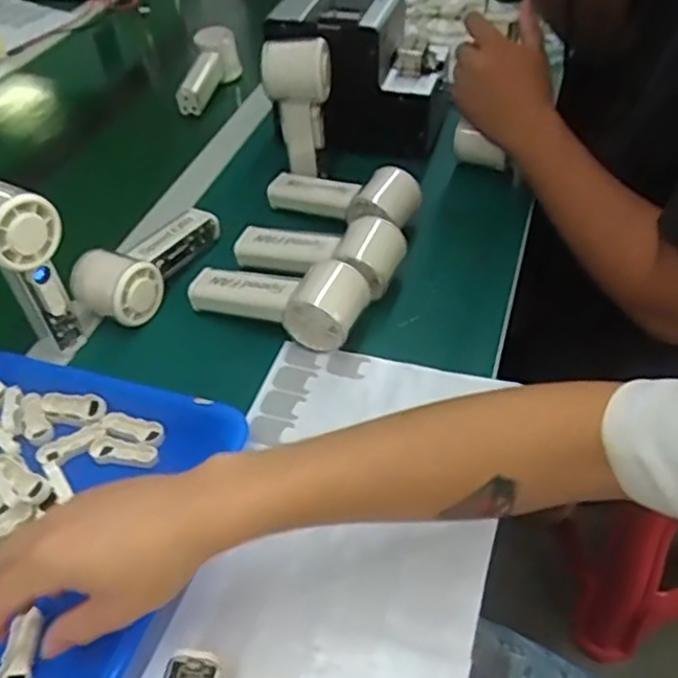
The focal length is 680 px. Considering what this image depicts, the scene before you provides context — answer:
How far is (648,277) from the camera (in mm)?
538

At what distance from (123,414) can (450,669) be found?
29.4 cm

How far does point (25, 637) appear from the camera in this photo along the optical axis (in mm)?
402

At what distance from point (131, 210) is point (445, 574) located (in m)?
1.416

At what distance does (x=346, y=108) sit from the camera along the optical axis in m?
0.733

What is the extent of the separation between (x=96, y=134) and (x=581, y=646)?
1.387 metres

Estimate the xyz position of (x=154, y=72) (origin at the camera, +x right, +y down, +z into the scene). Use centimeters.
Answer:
(-39.1, -56.4, 144.0)

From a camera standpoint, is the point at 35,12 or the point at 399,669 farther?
the point at 35,12

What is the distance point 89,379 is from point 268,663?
0.858ft

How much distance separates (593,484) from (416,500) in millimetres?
92

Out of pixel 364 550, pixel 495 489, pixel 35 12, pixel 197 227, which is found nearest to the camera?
pixel 495 489

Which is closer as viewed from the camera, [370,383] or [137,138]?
[370,383]

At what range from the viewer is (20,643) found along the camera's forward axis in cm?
40.1

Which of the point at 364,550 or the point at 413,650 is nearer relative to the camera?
the point at 413,650

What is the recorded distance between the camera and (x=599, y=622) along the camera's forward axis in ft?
3.402

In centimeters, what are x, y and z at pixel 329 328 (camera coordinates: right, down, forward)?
(-0.8, -0.9, 53.9)

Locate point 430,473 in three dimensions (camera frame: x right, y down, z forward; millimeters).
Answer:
(48, 70, 355)

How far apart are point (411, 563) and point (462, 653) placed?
2.34 inches

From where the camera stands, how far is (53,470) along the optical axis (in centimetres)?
47.6

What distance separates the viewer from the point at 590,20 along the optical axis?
0.723 meters

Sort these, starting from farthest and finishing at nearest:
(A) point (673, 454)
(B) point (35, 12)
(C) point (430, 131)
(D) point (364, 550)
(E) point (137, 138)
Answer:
(E) point (137, 138) → (B) point (35, 12) → (C) point (430, 131) → (D) point (364, 550) → (A) point (673, 454)

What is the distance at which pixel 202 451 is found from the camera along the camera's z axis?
1.618ft

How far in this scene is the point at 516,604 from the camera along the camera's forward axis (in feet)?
3.475
